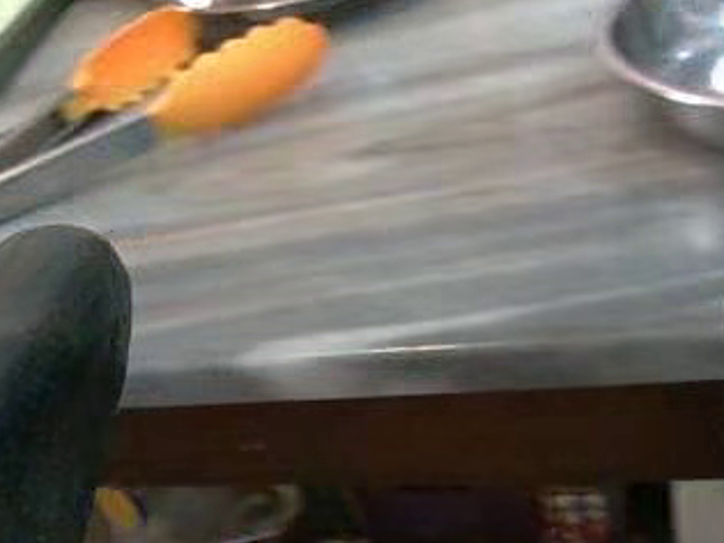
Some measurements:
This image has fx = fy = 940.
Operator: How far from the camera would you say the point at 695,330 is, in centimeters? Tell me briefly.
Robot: The depth is 25.3 cm.
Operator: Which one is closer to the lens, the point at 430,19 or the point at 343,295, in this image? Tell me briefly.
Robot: Should be the point at 343,295.
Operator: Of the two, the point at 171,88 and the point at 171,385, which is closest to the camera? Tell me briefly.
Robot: The point at 171,385 is in front.
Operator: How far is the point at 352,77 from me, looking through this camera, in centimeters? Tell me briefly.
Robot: Looks like 43.6 cm.
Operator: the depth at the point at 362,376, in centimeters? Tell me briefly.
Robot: Maybe 28.7 cm.
